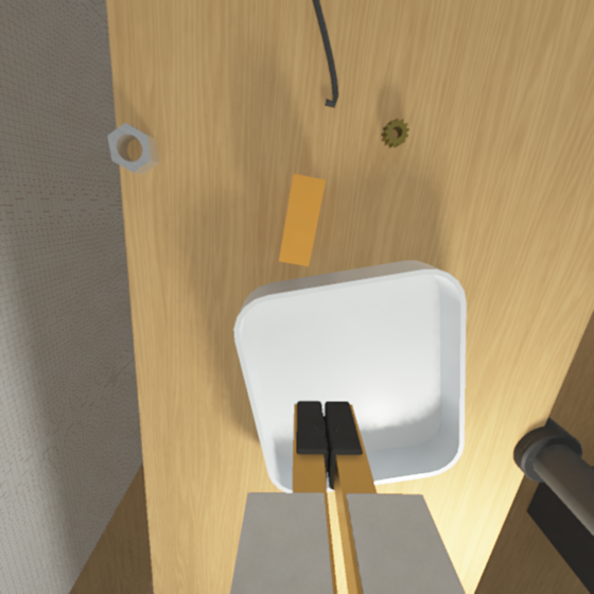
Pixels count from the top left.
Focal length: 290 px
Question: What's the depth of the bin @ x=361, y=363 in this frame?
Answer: roughly 0.389 meters

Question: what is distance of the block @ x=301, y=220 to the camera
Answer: roughly 0.289 meters

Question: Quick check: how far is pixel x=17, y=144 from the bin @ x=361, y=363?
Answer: roughly 0.708 meters

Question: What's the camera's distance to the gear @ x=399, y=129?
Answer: roughly 0.302 meters

